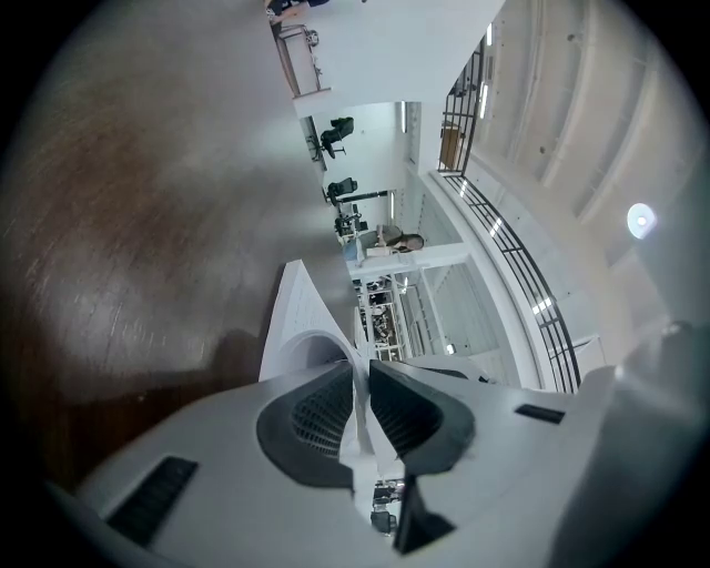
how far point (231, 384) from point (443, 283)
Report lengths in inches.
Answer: roughly 175.7in
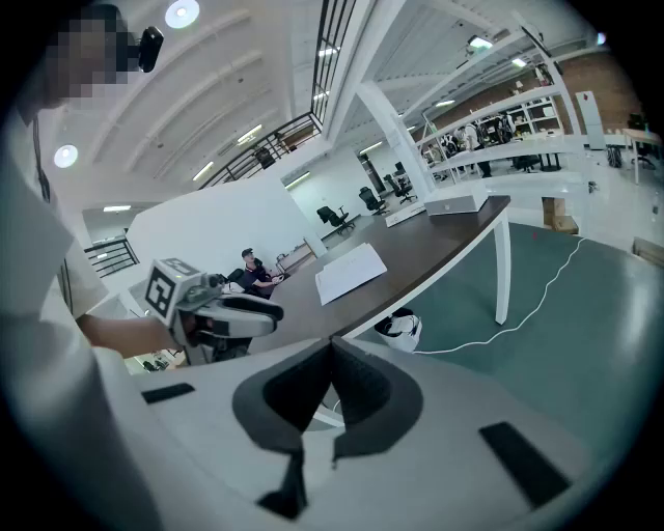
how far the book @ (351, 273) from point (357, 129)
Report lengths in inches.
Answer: roughly 216.4in
